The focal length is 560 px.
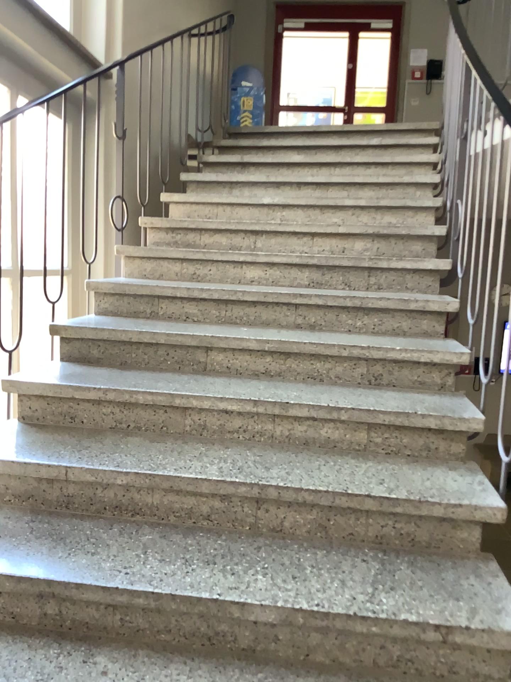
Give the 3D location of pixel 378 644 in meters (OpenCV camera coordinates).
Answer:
(0.28, 0.70, 1.28)

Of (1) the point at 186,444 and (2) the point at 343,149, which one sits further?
(2) the point at 343,149

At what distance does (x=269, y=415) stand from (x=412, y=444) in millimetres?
470

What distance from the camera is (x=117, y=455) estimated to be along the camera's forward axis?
5.68 feet

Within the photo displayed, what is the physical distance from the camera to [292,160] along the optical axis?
12.6 feet

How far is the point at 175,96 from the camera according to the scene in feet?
11.9

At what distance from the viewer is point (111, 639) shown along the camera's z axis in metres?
1.37

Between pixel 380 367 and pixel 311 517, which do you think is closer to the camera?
pixel 311 517

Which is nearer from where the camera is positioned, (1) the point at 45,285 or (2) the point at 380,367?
(2) the point at 380,367

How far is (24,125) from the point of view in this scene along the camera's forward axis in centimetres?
260

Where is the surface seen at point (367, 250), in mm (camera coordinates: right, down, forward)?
(549, -404, 2742)

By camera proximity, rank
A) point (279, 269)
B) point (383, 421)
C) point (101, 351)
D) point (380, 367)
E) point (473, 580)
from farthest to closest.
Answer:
point (279, 269) > point (101, 351) > point (380, 367) > point (383, 421) > point (473, 580)

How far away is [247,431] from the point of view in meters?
1.87

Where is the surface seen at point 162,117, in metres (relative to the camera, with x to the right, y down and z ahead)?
(-0.57, -1.33, 3.48)

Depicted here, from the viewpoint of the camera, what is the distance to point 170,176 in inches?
151

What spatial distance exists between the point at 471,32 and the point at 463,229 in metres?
2.38

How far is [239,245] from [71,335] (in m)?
1.04

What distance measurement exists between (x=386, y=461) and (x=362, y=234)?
142 centimetres

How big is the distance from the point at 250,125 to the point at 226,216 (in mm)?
1793

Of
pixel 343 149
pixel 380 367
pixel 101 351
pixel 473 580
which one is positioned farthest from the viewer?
pixel 343 149

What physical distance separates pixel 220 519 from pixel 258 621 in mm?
343

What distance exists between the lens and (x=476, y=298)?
2098mm

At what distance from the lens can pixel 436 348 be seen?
2082 millimetres
